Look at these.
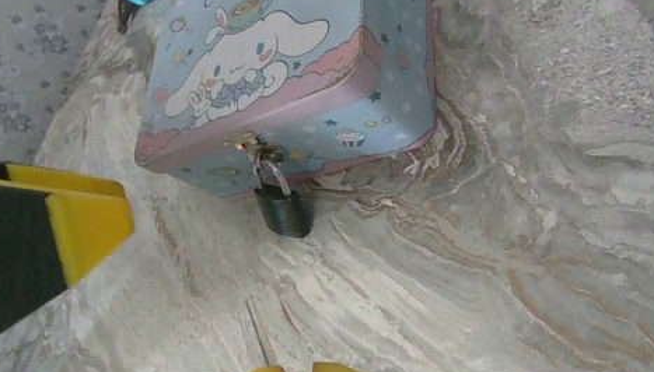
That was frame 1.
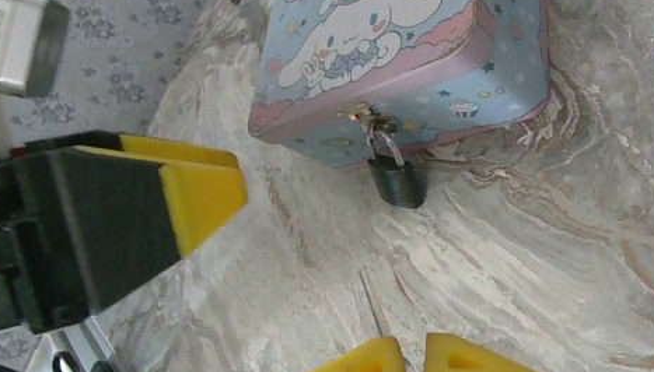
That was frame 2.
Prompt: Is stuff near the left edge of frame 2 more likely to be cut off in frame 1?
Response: yes

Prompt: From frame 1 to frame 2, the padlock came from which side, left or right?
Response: left

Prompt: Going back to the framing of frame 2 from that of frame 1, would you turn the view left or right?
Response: left

